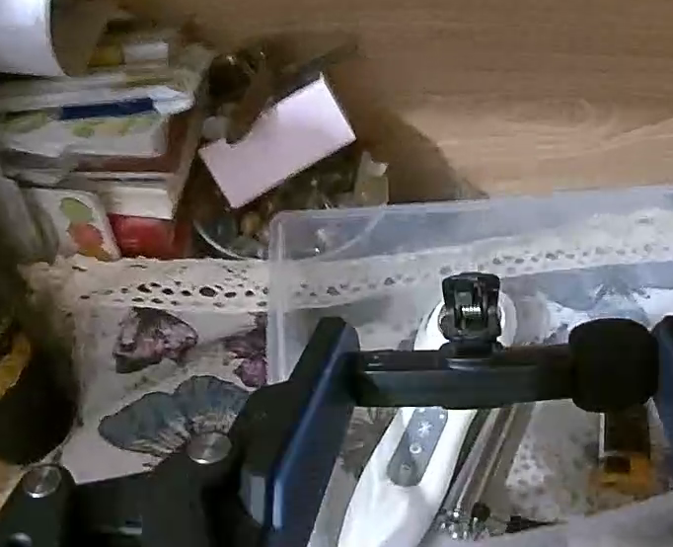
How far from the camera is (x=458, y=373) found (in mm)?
117

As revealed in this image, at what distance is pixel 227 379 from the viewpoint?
28.6 cm

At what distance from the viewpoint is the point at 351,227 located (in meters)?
0.277

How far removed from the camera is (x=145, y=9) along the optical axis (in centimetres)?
30.8

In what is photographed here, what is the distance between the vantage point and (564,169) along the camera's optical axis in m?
0.394

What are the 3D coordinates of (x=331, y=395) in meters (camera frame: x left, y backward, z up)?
(0.002, -0.106, -0.021)

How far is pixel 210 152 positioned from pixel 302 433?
0.724 ft

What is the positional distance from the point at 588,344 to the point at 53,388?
24.9 cm

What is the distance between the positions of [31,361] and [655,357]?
0.250 metres

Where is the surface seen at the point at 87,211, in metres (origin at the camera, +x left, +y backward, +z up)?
(0.114, -0.258, 0.023)

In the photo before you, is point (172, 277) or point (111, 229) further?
point (172, 277)

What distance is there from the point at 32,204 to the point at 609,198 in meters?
0.270

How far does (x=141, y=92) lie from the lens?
0.241 meters

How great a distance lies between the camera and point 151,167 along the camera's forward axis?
251 millimetres

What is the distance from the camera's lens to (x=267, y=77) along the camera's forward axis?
0.279 metres

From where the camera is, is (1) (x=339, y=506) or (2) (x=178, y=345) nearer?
(1) (x=339, y=506)

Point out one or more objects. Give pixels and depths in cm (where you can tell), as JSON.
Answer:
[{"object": "black microphone clip", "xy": [505, 366], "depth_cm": 11.6}, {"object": "clear plastic bin", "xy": [329, 229]}]

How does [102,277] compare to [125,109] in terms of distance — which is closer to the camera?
[125,109]
